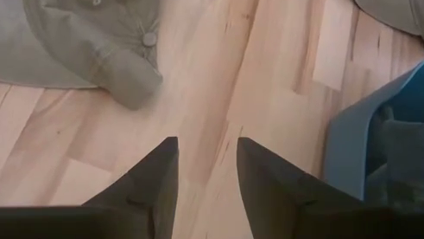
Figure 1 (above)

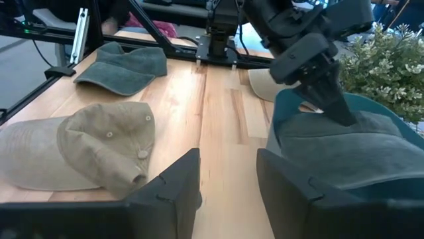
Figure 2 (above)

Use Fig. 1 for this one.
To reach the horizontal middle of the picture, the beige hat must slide right.
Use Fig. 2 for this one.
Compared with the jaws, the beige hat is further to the left in the image.
